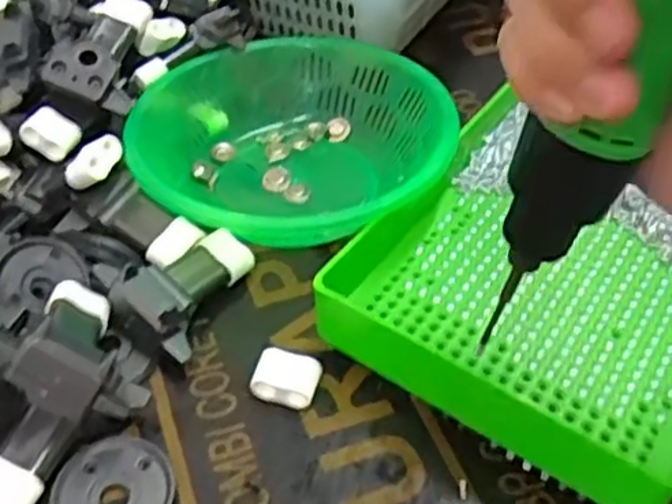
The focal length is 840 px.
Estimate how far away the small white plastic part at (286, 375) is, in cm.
34.1
